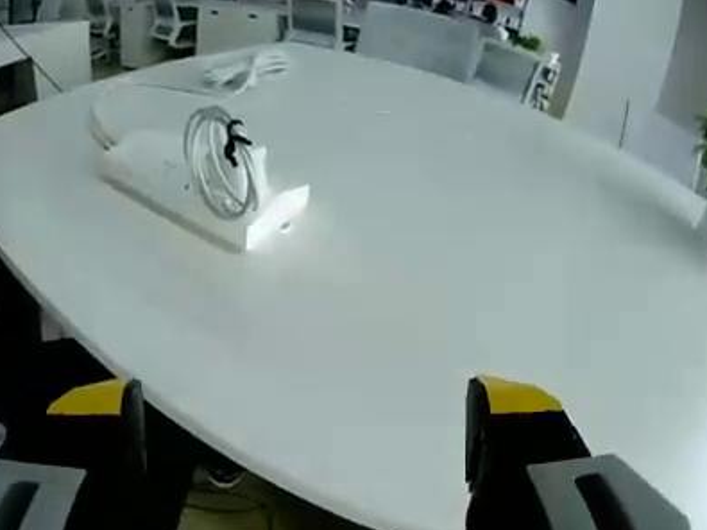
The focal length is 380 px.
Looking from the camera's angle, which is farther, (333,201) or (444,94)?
(444,94)

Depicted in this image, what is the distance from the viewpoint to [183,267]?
0.258 m

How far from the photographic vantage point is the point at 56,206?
27.1 centimetres

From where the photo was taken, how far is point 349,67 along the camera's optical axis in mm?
896

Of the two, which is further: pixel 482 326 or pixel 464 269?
pixel 464 269

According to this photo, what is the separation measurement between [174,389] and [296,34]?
9.345 feet

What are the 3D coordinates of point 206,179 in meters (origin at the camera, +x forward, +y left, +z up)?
(0.237, 0.098, 0.056)

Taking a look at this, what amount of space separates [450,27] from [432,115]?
802mm

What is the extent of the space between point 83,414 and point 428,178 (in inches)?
16.99

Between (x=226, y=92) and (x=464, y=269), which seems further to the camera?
(x=226, y=92)

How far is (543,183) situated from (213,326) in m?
0.513

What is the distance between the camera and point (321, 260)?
29.6cm

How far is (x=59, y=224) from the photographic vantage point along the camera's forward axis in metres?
0.256

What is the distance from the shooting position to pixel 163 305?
0.228 m

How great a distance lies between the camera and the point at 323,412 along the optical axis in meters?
0.199

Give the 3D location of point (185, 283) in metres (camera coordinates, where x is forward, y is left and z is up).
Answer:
(0.246, 0.117, -0.015)

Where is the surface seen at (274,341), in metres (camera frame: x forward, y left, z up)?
(0.229, 0.048, -0.048)

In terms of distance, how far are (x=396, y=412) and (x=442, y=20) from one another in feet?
4.656

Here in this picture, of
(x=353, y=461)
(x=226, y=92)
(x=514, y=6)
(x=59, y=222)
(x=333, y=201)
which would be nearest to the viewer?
(x=353, y=461)

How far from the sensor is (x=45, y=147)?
34.5cm

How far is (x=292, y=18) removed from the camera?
7.651ft

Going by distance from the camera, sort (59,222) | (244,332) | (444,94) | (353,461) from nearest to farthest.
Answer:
(353,461), (244,332), (59,222), (444,94)

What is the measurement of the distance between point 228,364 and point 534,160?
605 mm
